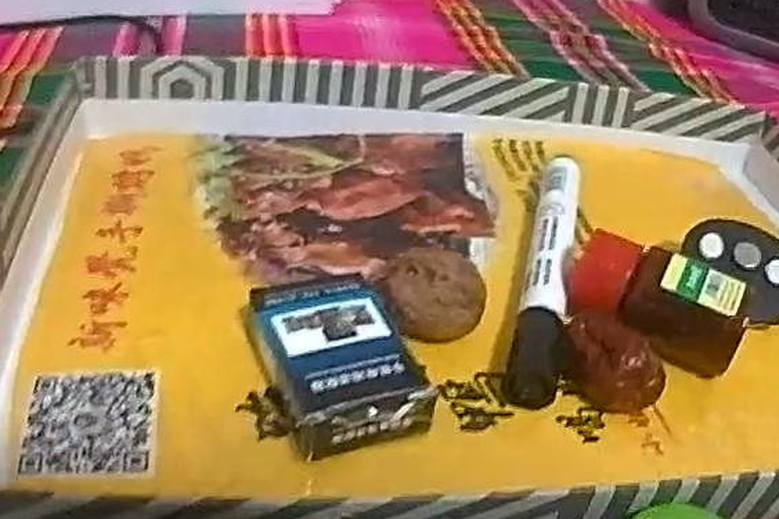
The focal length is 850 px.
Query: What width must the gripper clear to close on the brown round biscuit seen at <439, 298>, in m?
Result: 0.028
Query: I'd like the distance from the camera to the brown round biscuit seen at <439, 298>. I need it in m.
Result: 0.247
